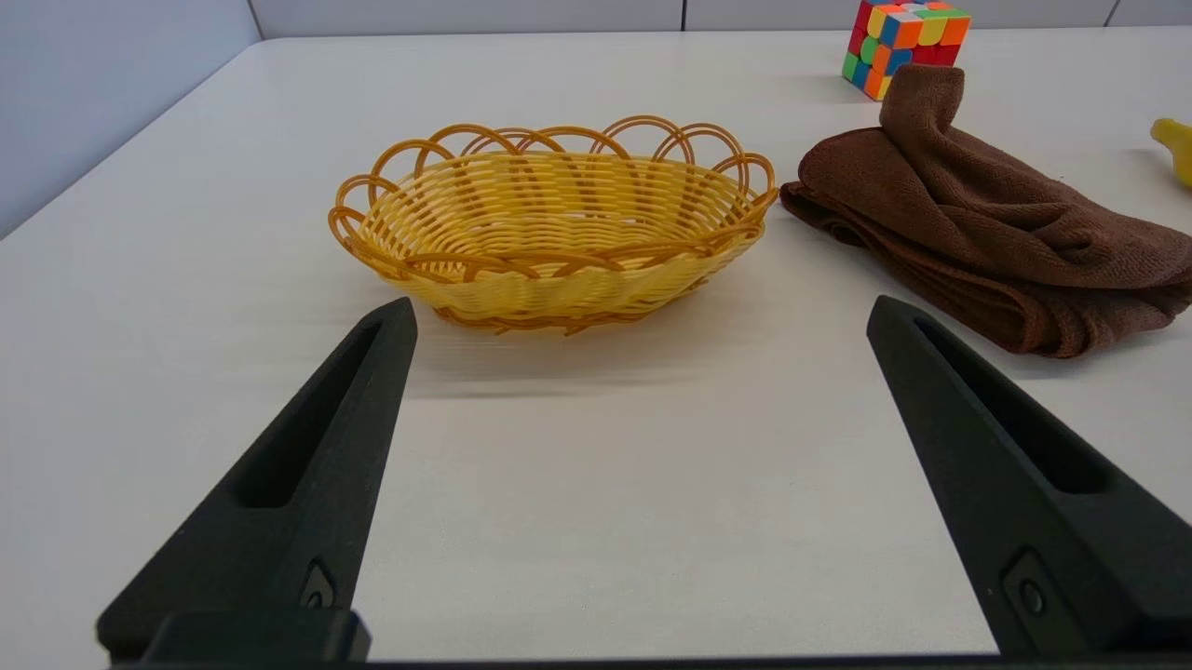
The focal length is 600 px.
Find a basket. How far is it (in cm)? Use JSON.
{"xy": [550, 233], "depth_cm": 29.7}
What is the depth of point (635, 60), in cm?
51.7
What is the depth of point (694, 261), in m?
0.227
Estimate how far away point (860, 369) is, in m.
0.243
